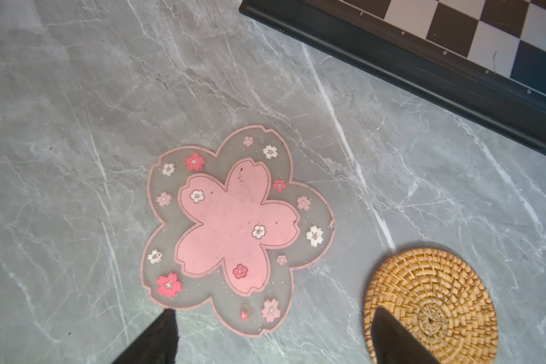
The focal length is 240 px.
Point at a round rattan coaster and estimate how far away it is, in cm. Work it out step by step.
Position in the image: (424, 283)
Opposite edges: (366, 296), (497, 331)
Apparent size = √((497 − 366)² + (331 − 296)²) = 136 px
Physical size ≈ 10.6 cm
Distance = focal length × physical size ÷ apparent size = 240 × 10.6 ÷ 136 = 18.7 cm
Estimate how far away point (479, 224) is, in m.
0.207
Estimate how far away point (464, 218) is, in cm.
20.7
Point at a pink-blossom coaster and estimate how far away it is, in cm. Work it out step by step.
Position in the image: (246, 227)
Opposite edges: (148, 193), (322, 255)
Apparent size = √((322 − 148)² + (255 − 193)²) = 185 px
Physical size ≈ 14.8 cm
Distance = focal length × physical size ÷ apparent size = 240 × 14.8 ÷ 185 = 19.2 cm
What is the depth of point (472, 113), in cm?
21.9
